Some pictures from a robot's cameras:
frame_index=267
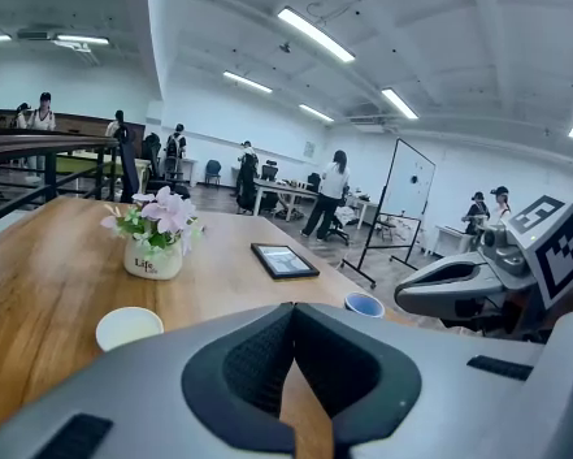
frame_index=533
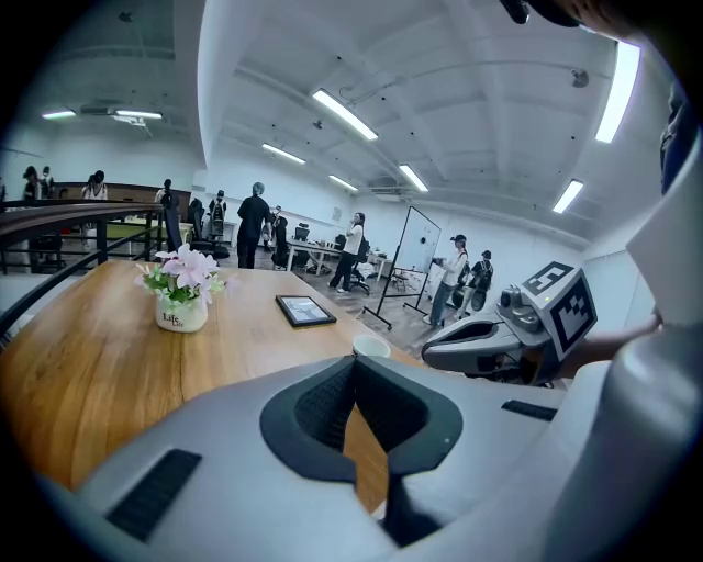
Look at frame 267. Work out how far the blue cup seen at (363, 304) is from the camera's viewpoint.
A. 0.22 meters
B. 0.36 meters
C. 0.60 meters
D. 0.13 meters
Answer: B
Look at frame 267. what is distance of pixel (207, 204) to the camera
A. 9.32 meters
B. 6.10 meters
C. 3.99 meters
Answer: C
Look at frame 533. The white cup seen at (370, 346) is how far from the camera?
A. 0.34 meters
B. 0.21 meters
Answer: A
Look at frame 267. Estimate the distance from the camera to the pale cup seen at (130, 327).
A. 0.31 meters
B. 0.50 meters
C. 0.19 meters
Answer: C
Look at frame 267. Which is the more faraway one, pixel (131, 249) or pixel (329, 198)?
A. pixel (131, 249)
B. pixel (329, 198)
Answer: B
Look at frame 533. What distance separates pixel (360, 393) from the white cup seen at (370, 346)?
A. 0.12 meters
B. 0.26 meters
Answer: B
